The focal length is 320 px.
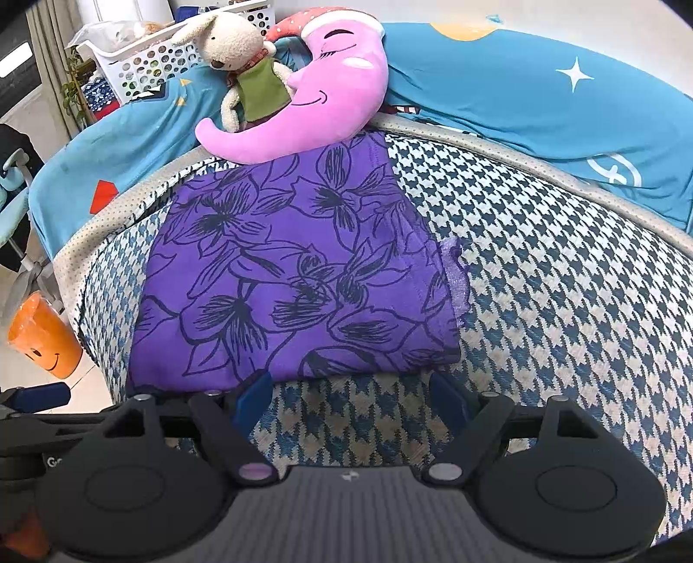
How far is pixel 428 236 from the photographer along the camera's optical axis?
0.760ft

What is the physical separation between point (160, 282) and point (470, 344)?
253 millimetres

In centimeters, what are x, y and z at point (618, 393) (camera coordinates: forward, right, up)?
(16.6, 19.4, -6.8)

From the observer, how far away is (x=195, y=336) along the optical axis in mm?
207

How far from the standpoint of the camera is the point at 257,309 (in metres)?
0.211

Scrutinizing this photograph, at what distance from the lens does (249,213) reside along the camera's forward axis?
0.276 m

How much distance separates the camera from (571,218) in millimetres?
274

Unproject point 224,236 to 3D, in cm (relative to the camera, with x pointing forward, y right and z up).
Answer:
(26.3, -11.1, 5.5)

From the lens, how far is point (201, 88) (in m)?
0.420

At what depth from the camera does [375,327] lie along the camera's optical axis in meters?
0.202

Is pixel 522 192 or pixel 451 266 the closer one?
pixel 451 266

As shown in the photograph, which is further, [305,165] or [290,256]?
[305,165]

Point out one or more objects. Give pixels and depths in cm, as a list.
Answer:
- pink moon pillow [312, 113]: 35.7 cm

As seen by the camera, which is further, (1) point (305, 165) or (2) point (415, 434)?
(1) point (305, 165)

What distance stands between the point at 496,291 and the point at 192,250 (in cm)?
25.8

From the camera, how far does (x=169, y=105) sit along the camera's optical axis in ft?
1.296

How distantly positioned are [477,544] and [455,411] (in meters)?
0.063

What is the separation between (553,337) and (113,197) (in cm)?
60.1
